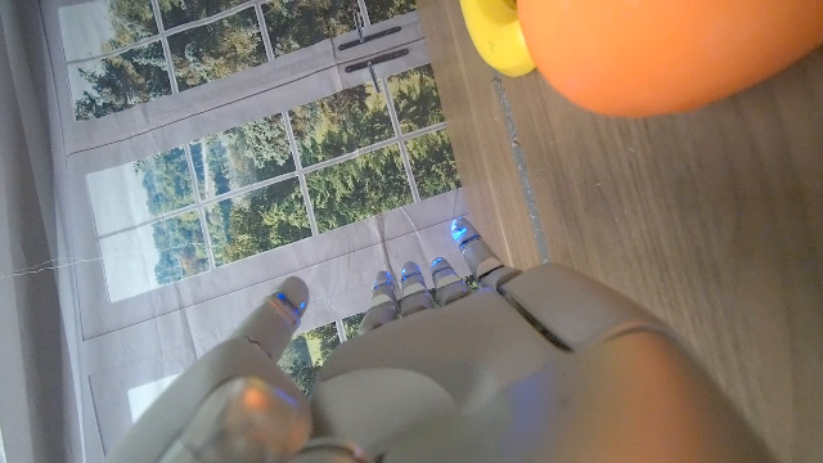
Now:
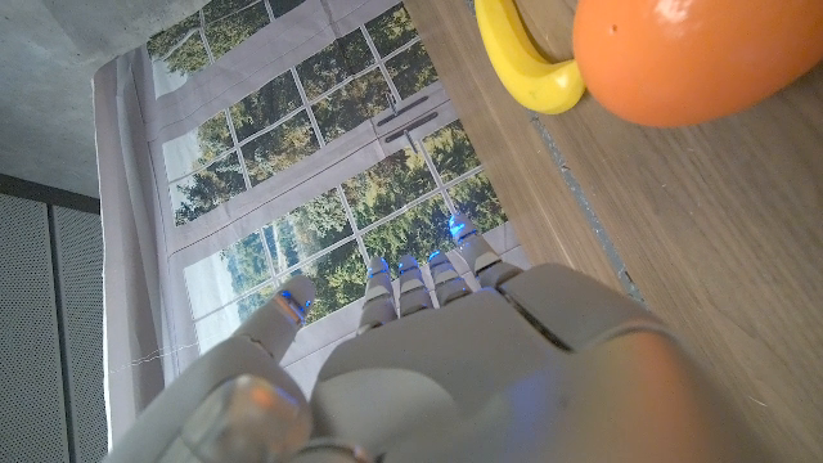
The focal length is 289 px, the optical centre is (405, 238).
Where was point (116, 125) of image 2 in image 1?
out of view
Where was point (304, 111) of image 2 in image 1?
[252, 9]
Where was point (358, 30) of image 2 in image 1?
out of view
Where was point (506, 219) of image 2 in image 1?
[459, 185]
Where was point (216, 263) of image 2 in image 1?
[129, 175]
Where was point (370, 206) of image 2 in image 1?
[319, 143]
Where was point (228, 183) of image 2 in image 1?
[148, 80]
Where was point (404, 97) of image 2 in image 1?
[374, 21]
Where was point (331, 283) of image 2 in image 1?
[264, 221]
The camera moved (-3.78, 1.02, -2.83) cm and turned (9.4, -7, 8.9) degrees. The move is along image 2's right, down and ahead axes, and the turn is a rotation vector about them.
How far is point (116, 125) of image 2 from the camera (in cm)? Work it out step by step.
Match in image 1: out of view, so can't triangulate
Estimated depth ≈ 78.0 cm
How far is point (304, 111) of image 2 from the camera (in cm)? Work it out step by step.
Match in image 1: (252, 9)
Lens distortion: small, but non-square pixels can throw off triangulation
Estimated depth ≈ 69.0 cm
